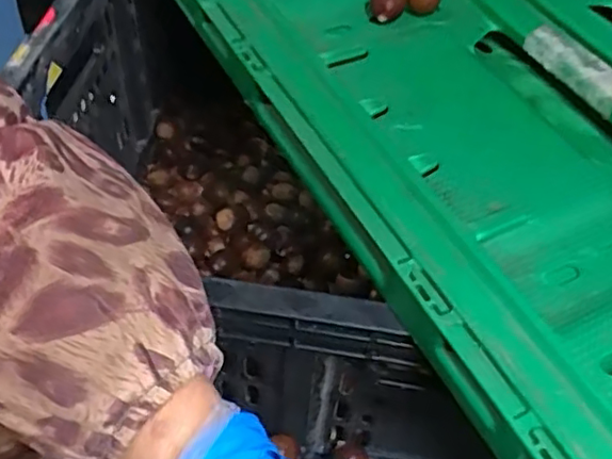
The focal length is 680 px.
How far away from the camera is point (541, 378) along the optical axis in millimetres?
264

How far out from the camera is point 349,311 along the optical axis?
303 millimetres

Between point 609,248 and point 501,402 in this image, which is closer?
point 501,402

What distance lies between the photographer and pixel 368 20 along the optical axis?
413 mm

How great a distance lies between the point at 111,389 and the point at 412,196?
164mm

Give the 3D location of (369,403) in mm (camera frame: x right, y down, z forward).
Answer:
(37, 101, 395)

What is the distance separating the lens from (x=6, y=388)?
22.0 cm

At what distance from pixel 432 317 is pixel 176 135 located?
1.380ft

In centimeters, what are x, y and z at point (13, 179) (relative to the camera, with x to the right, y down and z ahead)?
(-10.7, -1.8, 24.9)

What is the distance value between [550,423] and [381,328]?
0.081 metres

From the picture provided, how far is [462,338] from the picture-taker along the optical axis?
27.1cm

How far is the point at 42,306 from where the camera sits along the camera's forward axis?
218 millimetres

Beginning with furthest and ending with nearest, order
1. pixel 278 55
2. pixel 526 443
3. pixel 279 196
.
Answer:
1. pixel 279 196
2. pixel 278 55
3. pixel 526 443

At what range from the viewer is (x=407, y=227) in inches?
11.99

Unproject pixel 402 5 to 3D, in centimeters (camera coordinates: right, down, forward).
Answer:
(5.8, -13.6, 40.7)

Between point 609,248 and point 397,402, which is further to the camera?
point 397,402

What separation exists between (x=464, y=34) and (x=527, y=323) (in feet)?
0.680

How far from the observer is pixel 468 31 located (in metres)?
0.414

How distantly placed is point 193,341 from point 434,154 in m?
0.161

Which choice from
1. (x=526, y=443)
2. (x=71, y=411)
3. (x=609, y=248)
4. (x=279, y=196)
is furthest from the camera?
(x=279, y=196)

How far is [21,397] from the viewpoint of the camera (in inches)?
8.69

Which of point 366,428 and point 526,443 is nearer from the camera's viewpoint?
point 526,443

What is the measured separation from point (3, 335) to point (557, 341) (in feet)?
0.675
